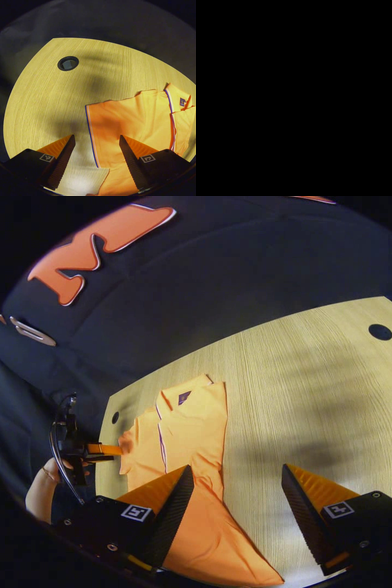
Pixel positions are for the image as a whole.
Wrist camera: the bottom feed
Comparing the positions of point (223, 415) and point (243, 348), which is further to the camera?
point (243, 348)

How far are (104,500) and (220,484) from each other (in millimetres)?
217

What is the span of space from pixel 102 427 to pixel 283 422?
733 millimetres

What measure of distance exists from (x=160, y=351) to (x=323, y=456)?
485 millimetres

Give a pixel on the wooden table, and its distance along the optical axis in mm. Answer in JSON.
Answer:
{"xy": [346, 413], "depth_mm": 177}

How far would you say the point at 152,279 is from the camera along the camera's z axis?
27.2 centimetres

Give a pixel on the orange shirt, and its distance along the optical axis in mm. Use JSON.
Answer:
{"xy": [187, 435], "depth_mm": 336}

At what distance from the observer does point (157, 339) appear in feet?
1.48

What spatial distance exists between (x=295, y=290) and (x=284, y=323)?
0.322ft

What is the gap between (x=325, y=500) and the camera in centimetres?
6.2

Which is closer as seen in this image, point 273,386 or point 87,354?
point 273,386

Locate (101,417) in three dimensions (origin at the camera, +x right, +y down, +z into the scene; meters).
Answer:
(-0.530, 0.150, 0.868)

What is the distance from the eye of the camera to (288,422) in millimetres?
233

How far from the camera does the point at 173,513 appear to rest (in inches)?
3.42

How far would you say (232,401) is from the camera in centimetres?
32.3

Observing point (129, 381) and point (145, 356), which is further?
point (129, 381)

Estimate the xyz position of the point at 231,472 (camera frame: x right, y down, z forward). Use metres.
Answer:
(0.051, 0.146, 0.249)

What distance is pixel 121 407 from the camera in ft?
2.07

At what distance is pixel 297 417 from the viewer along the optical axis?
0.23 metres
